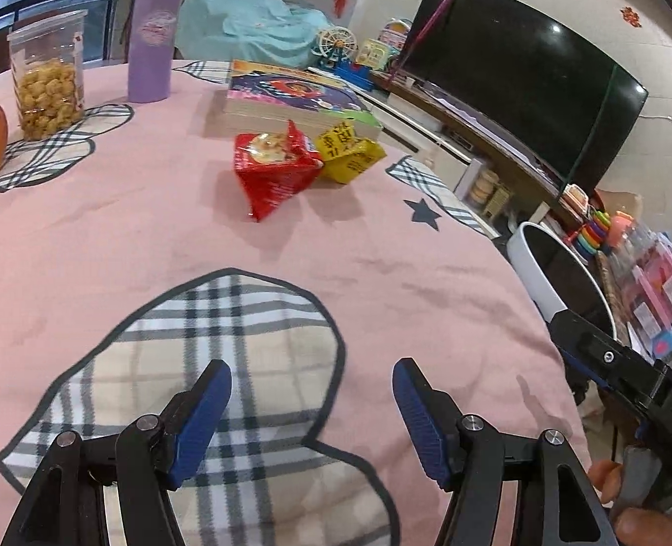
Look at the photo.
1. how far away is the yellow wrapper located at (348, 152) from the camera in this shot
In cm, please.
Estimated at 23 cm.
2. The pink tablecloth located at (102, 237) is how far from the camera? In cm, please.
It's about 15 cm away.
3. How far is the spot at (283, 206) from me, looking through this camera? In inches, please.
9 in, roughly.
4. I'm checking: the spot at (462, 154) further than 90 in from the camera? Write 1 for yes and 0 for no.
0
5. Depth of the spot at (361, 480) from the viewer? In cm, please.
Looks like 11 cm.
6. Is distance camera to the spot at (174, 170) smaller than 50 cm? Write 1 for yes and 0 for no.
1
